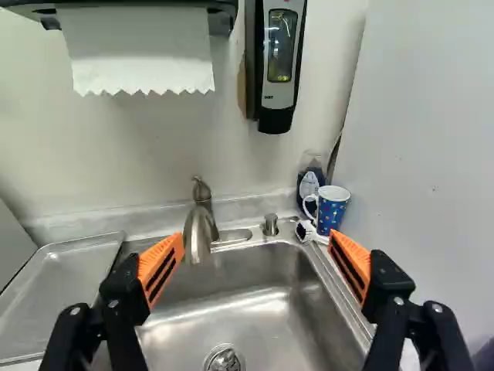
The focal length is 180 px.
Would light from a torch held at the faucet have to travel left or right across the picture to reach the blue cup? Right.
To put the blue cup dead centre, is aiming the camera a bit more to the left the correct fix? No.
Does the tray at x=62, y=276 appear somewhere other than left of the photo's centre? No.
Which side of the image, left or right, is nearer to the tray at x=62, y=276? Left.
